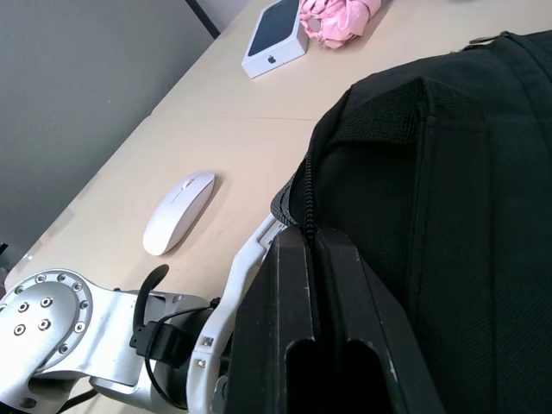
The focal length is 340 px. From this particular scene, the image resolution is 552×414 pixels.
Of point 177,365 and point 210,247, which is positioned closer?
point 177,365

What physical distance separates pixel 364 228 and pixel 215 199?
11.06 inches

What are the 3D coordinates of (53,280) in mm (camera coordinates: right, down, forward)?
(-136, 47, 206)

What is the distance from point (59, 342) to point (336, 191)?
0.17 metres

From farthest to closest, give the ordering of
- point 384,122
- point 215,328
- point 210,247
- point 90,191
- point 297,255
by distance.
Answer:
1. point 90,191
2. point 210,247
3. point 215,328
4. point 384,122
5. point 297,255

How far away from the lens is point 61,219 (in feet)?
1.98

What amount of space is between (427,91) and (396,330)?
0.237 ft

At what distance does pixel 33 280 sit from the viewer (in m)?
0.20

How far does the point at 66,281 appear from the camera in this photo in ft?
0.68

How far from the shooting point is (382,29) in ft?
1.27

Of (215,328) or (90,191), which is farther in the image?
(90,191)

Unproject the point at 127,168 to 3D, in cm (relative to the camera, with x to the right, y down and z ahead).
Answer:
(-25.1, -6.1, 57.2)

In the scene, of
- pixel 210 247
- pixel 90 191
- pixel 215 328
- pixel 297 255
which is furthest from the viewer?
pixel 90 191

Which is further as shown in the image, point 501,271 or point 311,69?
point 311,69

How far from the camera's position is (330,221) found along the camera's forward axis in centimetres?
10.7

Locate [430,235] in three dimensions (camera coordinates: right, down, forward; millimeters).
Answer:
(41, 8, 89)

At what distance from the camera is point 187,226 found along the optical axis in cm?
36.1

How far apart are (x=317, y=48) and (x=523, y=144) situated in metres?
0.38

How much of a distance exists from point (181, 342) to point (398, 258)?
0.12 meters

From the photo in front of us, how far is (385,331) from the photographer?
6.0 cm

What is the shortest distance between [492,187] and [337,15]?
345 mm

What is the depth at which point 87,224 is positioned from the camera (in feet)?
1.72

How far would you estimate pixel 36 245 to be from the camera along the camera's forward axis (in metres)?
0.60
